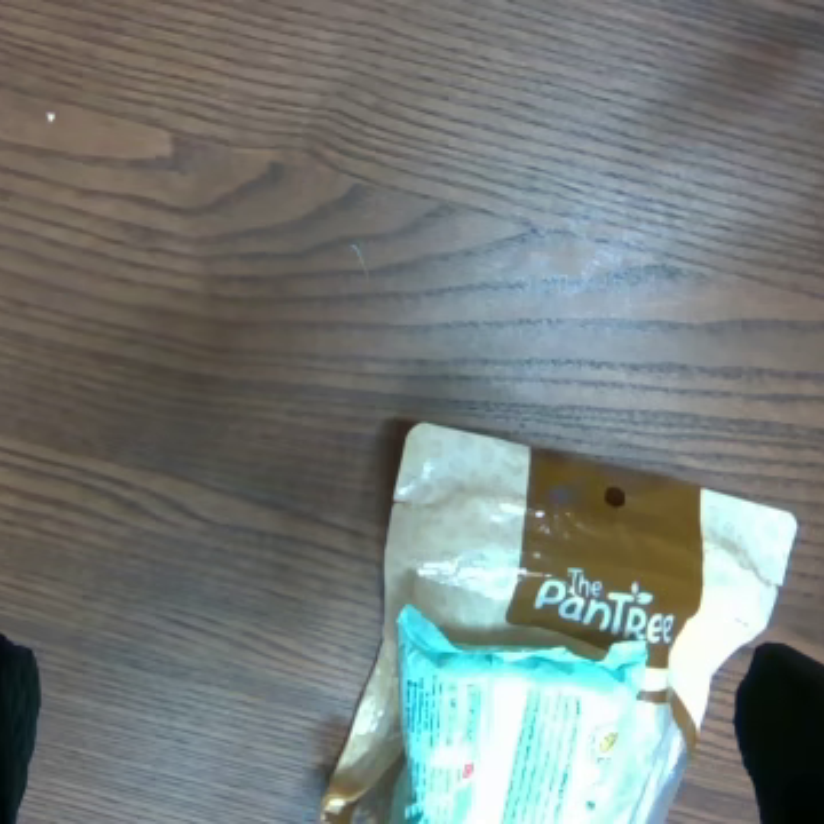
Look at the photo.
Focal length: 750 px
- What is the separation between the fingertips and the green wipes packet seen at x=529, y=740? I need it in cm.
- 15.9 cm
